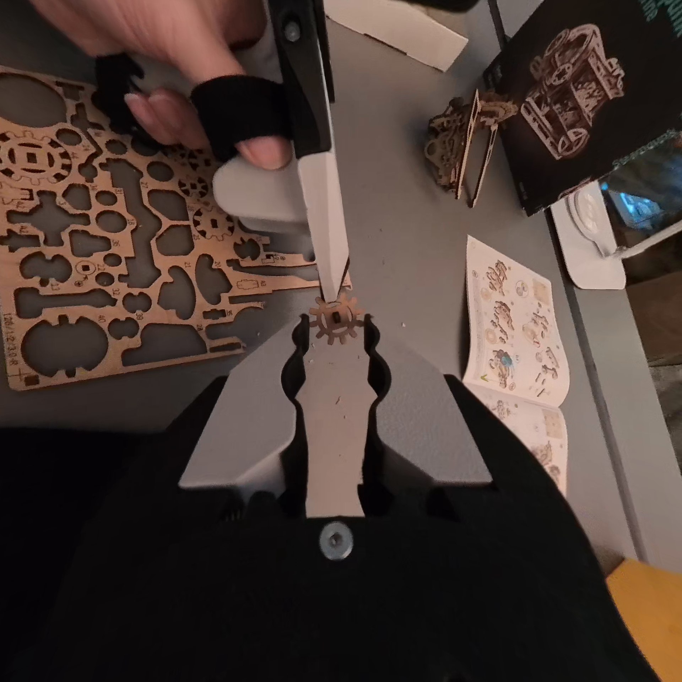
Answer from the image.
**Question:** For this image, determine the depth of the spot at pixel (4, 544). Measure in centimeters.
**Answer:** 10.4 cm, roughly.

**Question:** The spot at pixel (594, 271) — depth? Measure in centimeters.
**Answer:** Depth: 39.6 cm.

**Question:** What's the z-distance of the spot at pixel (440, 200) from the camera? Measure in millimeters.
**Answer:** Close to 284 mm.

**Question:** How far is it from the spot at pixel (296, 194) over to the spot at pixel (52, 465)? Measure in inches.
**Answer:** About 5.9 in apart.

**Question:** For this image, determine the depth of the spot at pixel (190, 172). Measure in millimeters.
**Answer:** Looks like 177 mm.

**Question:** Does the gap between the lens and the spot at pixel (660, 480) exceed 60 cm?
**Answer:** no

